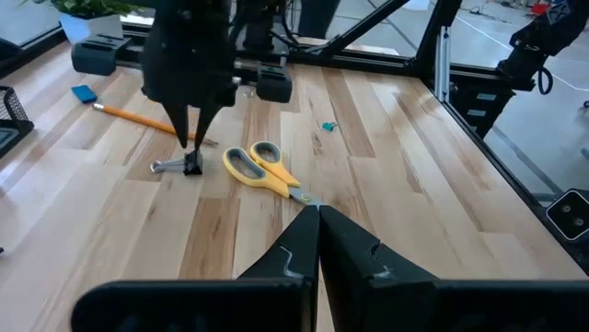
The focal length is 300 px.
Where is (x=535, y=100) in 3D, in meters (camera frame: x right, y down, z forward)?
(2.333, -0.657, 2.881)

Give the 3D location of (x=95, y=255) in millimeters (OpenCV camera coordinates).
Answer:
(-168, 73, 246)

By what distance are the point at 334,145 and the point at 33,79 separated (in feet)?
1.487

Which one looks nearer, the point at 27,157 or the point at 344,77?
the point at 27,157

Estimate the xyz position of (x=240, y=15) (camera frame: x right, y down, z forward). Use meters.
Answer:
(-0.050, -0.136, 0.264)

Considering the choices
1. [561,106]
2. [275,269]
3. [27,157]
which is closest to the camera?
[275,269]

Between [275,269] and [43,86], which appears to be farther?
[43,86]

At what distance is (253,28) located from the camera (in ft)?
1.913

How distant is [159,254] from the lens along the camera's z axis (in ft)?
0.837

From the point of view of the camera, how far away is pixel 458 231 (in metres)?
0.326

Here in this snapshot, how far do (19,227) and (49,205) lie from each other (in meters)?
0.028

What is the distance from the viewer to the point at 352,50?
0.667 metres

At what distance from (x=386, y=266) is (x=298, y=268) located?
0.061 feet

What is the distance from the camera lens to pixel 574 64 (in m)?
3.877

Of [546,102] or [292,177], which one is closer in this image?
[292,177]

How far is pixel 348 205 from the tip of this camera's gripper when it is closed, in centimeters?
22.9

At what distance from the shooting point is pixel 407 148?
43.9cm

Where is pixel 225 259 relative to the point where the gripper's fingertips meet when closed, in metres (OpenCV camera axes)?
(-0.072, 0.061, 0.151)

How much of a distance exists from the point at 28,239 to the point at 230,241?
0.168 m

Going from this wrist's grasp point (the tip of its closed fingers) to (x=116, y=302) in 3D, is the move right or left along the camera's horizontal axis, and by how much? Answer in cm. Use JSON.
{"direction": "left", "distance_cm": 3.1}

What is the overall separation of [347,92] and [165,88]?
0.367 m

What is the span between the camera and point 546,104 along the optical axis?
2.863m

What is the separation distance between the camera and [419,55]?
24.73 inches

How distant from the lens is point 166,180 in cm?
32.2

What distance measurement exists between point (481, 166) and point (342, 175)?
21.8 centimetres

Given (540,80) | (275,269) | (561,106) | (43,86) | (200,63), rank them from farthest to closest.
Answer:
1. (561,106)
2. (540,80)
3. (43,86)
4. (200,63)
5. (275,269)

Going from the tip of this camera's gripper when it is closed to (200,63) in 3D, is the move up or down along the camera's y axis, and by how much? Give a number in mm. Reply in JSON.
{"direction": "up", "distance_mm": 108}
